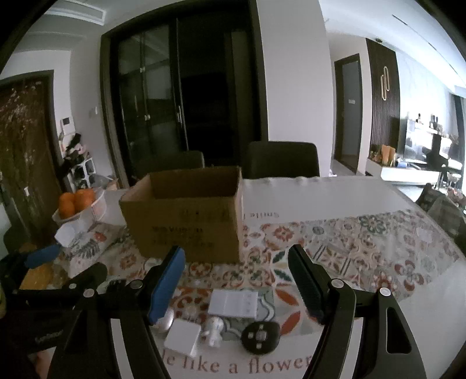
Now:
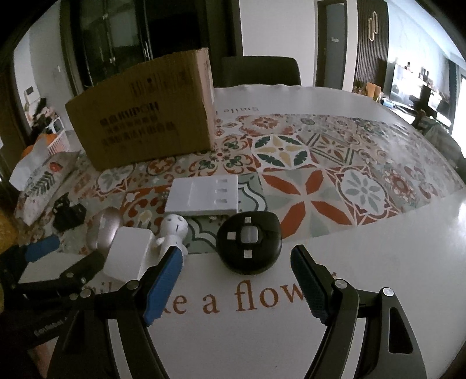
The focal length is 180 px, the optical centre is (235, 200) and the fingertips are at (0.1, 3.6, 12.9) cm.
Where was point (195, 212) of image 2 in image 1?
[228, 316]
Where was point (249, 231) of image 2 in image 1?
[261, 333]
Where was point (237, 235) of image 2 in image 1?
[254, 335]
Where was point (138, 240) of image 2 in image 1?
[191, 330]
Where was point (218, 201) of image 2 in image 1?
[243, 311]
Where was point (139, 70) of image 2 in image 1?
[189, 204]
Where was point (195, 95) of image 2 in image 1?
[231, 229]
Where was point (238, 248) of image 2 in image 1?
[254, 341]
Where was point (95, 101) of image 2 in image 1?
[149, 212]
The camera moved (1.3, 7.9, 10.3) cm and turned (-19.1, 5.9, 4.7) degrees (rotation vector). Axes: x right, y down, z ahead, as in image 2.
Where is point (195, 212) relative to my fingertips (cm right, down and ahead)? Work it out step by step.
Match in image 1: (228, 316)
Lens distortion: too large to triangulate
Depth: about 17.1 cm
Right of the camera = (x - centre x) * depth / focal length = (195 - 235) * 17.1 / 180 = -3.8 cm
Down from the camera = (y - centre y) * depth / focal length = (212 - 200) * 17.1 / 180 = 1.1 cm
From the fingertips = (right, down, depth) - fingertips = (-3.8, 1.1, 17.1) - (0.1, 3.6, 12.9) = (-3.9, -2.5, 4.2) cm
Between the fingers? no
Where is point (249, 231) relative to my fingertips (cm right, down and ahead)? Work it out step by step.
Match in image 1: (261, 333)
Lens distortion: too large to triangulate
Depth: about 13.7 cm
Right of the camera = (x - centre x) * depth / focal length = (249 - 235) * 13.7 / 180 = 1.1 cm
Down from the camera = (y - centre y) * depth / focal length = (231 - 200) * 13.7 / 180 = 2.4 cm
From the fingertips = (right, down, depth) - fingertips = (1.1, 2.4, 13.7) - (0.1, 3.6, 12.9) = (1.0, -1.2, 0.8) cm
Between the fingers? maybe
